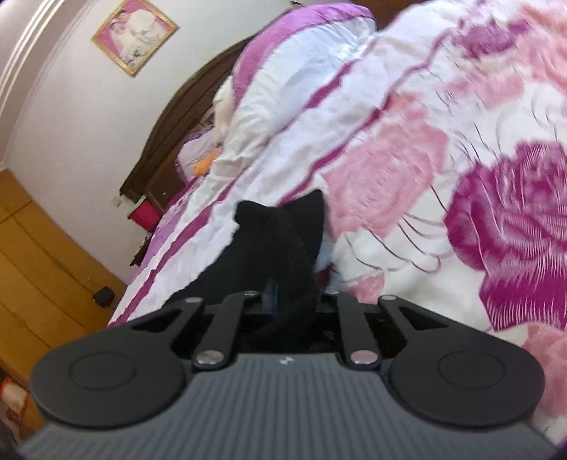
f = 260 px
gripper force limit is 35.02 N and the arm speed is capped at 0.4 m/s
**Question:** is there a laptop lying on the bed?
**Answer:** no, there isn't

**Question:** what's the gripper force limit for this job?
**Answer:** the gripper force limit is 35.02 N.

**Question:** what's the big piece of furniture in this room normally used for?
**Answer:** sleeping on

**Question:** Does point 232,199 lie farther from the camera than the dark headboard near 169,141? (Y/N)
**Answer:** N

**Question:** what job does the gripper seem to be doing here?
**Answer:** handling a dark piece of cloth

